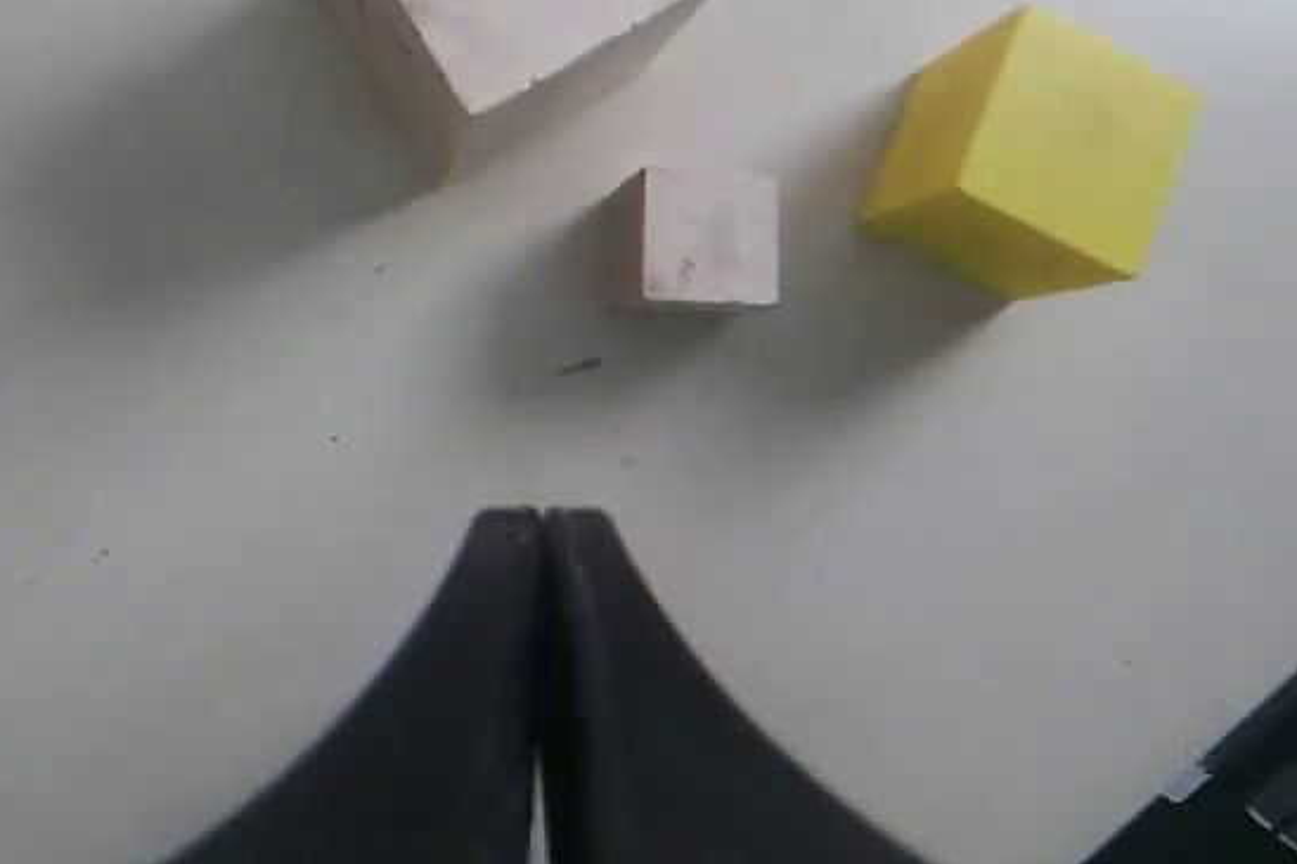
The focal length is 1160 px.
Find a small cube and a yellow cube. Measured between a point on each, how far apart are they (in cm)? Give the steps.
Small cube: at (694, 233), depth ≈ 33.2 cm
Yellow cube: at (1035, 150), depth ≈ 33.4 cm
Offset in the image plane ≈ 10.0 cm
Depth offset = 33.4 - 33.2 = 0.2 cm
Straight-line distance = √(offset in the image plane² + depth offset²) = √(10.0² + 0.2²) = 10.0 cm
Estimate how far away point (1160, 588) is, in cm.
38.7
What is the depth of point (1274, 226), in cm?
41.6
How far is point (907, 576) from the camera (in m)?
0.37
